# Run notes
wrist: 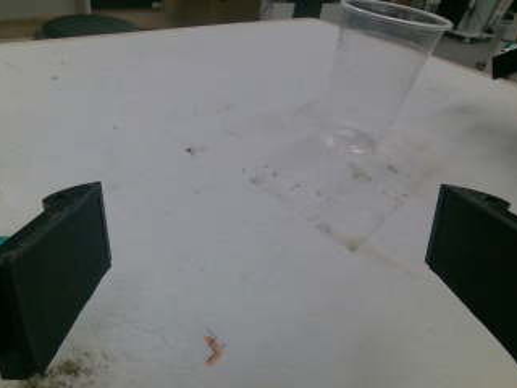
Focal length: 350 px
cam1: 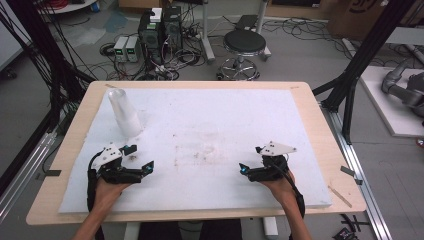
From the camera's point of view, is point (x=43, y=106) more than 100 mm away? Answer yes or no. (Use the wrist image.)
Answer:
Yes
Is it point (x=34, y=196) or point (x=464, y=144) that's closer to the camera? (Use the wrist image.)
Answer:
Point (x=34, y=196)
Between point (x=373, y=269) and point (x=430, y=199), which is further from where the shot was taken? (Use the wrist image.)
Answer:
Point (x=430, y=199)
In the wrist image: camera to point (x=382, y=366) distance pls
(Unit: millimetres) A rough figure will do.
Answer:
134 mm
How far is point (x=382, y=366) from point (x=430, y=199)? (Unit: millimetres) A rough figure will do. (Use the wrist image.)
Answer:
136 mm
